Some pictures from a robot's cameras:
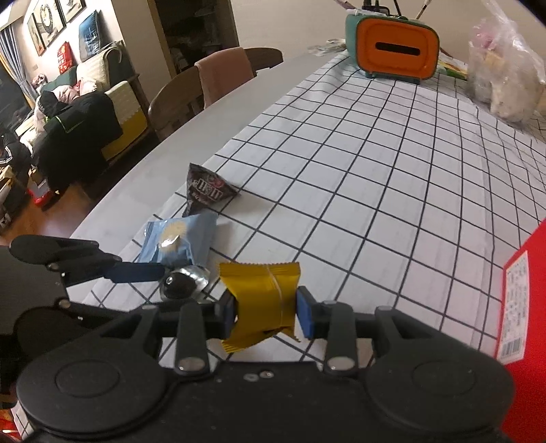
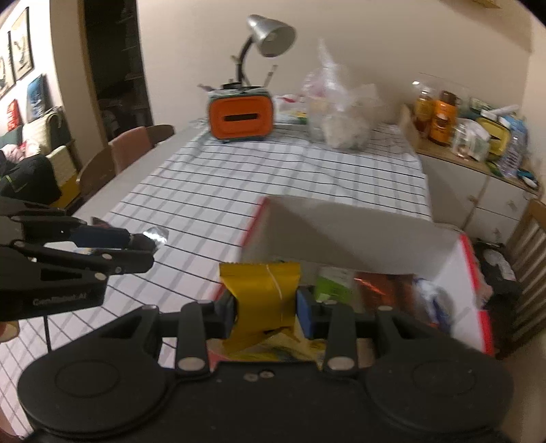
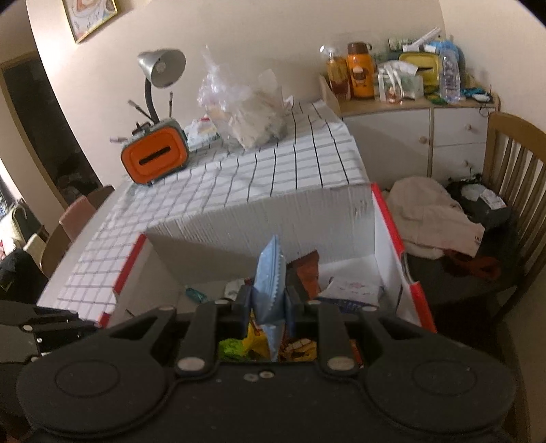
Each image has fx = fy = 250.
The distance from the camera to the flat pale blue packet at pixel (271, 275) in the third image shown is 13 cm.
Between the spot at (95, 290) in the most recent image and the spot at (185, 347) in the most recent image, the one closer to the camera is the spot at (185, 347) in the most recent image.
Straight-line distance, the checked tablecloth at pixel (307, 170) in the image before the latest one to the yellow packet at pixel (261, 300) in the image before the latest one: 50 cm.
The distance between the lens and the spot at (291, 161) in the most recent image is 54 cm.
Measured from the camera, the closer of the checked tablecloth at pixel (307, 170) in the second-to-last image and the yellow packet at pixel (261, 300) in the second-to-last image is the yellow packet.
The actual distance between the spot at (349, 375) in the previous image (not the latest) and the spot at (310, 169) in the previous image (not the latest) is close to 57 cm.
